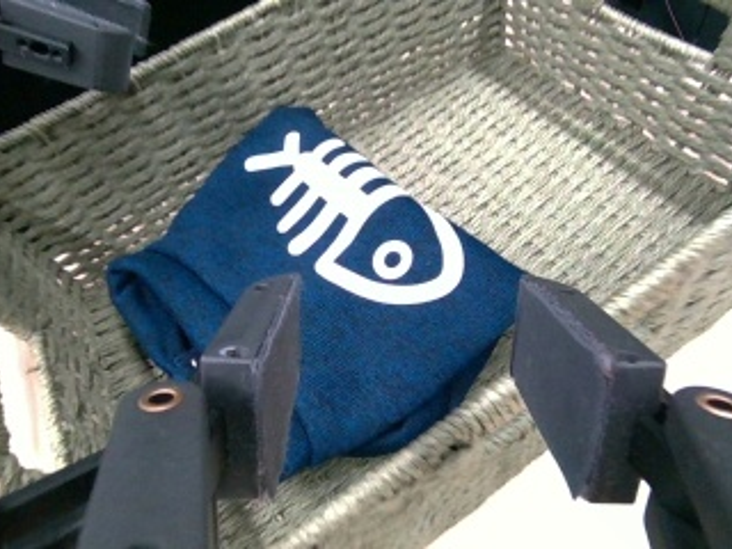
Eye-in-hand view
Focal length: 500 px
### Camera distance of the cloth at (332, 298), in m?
~0.252 meters.

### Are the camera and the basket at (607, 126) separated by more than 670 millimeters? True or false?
False.

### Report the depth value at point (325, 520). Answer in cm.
~13.1 centimeters.

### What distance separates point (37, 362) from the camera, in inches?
~9.3 inches.

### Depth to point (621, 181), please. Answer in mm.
~319 millimeters.

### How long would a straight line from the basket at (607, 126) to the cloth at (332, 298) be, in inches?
~9.3 inches.

